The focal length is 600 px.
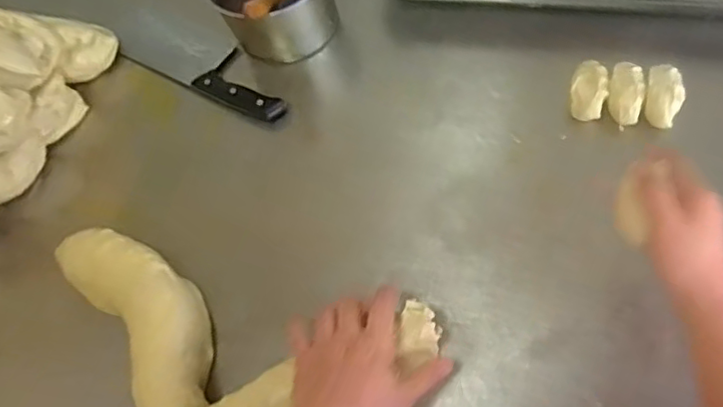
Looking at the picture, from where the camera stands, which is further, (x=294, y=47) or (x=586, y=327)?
(x=294, y=47)

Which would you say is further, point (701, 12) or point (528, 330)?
point (701, 12)

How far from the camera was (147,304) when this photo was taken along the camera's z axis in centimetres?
64.6

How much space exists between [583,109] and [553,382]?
1.073 feet

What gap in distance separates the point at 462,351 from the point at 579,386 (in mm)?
124

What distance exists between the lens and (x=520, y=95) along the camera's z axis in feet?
2.924

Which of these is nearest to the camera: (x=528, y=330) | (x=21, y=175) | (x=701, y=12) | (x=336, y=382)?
(x=336, y=382)

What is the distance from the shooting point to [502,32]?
868 mm

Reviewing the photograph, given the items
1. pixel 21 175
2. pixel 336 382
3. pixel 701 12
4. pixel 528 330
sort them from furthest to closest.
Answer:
pixel 21 175
pixel 701 12
pixel 528 330
pixel 336 382

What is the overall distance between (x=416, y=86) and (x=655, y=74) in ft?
1.191

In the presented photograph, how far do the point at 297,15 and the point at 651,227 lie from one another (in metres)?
0.541

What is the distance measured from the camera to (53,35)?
88.6 cm

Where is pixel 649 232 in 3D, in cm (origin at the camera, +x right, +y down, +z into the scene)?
(24.5, 2.4, 47.1)

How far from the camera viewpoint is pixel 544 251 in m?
0.641

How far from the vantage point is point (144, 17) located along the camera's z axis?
0.991m

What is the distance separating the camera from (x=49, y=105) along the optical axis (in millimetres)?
849

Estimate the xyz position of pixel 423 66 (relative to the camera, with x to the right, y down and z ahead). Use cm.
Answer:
(10.1, -20.0, 91.5)

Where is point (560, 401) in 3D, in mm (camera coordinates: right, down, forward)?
(200, 199, 560)

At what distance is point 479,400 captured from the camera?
565 mm

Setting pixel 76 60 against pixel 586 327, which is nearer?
pixel 586 327

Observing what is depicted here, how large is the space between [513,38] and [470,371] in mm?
509

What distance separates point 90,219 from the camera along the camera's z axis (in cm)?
85.5

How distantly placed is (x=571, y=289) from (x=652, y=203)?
176 mm
